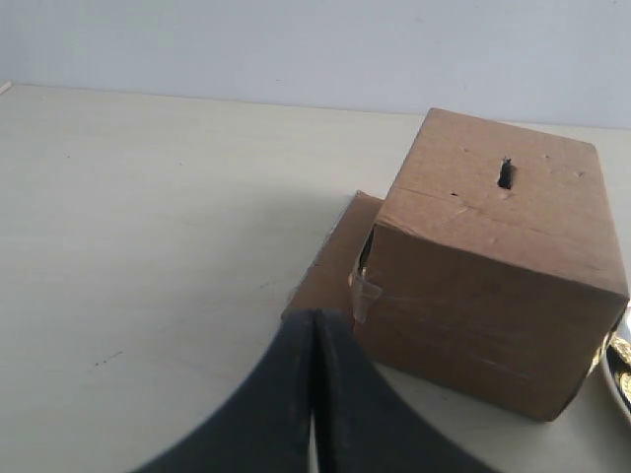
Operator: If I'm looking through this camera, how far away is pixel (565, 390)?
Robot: 27.8 cm
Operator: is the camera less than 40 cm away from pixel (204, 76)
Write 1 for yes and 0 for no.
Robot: 0
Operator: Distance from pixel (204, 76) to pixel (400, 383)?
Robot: 47.5 cm
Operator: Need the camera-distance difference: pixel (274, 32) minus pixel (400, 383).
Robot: 28.8 cm
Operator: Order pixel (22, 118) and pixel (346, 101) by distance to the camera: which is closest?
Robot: pixel (22, 118)
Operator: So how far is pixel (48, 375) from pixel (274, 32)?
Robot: 45.6 cm
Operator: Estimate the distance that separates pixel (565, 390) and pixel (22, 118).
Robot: 59.1 cm
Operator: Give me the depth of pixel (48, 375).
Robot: 29.5 cm
